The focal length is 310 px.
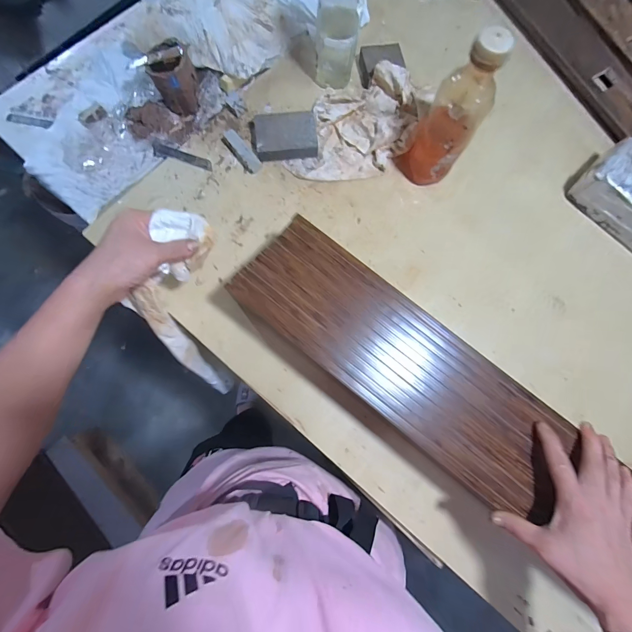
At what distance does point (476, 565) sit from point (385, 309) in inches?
14.40

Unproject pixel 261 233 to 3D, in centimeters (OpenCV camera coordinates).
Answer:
(-8.6, -13.0, 49.3)

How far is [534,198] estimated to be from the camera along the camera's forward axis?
0.53m

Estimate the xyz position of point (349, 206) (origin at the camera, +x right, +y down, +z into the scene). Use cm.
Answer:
(5.4, -17.7, 50.6)

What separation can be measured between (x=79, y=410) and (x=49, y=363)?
114.3 centimetres

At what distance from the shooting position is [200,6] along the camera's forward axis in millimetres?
499

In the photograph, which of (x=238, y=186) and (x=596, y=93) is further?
(x=596, y=93)

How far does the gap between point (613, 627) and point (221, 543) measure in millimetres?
345

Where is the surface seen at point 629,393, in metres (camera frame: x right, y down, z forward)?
(0.485, 0.119, 0.485)

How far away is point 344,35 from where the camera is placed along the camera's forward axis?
475 millimetres

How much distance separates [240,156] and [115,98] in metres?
0.25

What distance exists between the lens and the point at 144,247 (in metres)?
0.33

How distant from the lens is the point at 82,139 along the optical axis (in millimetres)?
511

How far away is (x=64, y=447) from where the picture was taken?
43.54 inches

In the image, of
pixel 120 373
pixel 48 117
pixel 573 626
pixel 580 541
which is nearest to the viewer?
pixel 580 541

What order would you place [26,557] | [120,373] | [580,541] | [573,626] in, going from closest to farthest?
1. [26,557]
2. [580,541]
3. [573,626]
4. [120,373]

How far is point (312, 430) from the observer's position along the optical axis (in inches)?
17.17

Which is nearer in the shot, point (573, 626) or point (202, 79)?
point (573, 626)

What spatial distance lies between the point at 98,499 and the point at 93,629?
1.12 metres

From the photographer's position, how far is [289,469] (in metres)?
0.39

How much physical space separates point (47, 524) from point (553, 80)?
1.67 m

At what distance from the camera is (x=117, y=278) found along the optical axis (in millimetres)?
311

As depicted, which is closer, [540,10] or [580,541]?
[580,541]
